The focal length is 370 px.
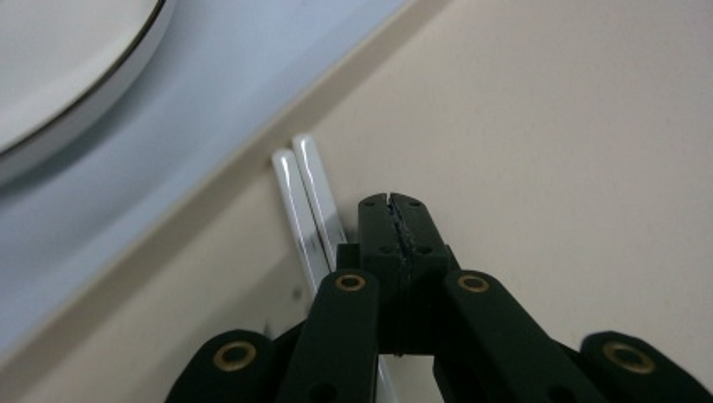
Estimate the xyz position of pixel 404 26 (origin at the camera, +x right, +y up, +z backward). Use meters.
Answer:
(0.019, 0.069, -0.142)

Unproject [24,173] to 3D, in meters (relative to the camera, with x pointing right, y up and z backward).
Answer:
(-0.109, 0.009, -0.119)

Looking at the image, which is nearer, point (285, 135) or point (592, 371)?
point (592, 371)

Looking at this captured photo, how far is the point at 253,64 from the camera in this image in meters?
0.141

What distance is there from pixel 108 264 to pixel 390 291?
0.269 ft

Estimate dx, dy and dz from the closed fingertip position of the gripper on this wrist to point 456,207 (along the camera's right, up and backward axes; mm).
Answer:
(25, 6, -11)

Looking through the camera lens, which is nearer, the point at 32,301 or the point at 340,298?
the point at 340,298

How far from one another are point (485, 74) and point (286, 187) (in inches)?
3.55

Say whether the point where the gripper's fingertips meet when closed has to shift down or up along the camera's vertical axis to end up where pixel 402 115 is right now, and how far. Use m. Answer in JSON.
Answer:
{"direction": "up", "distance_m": 0.040}

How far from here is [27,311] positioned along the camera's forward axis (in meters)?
0.106

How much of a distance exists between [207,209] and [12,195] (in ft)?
0.212

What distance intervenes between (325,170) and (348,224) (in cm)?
2.9

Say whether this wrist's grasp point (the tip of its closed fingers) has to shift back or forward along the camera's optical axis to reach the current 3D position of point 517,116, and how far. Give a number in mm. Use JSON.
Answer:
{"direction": "forward", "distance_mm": 25}

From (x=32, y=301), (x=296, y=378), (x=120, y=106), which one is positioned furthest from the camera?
(x=120, y=106)

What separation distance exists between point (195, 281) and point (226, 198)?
0.027m

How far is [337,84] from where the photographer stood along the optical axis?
0.428 feet

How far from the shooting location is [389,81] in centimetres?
14.0

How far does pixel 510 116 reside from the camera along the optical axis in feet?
0.455

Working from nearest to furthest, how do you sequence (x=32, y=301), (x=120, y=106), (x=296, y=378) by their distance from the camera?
(x=296, y=378) < (x=32, y=301) < (x=120, y=106)

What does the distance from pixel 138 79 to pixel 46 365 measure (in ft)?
0.315

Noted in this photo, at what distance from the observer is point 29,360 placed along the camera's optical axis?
0.310ft

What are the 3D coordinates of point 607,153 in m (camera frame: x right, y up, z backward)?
(0.095, 0.018, -0.137)

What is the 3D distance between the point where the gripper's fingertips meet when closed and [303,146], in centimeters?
4.0

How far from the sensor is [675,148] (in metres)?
0.140

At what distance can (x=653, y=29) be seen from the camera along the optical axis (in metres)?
0.160

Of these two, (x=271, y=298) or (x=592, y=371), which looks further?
(x=271, y=298)

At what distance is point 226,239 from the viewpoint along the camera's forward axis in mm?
115
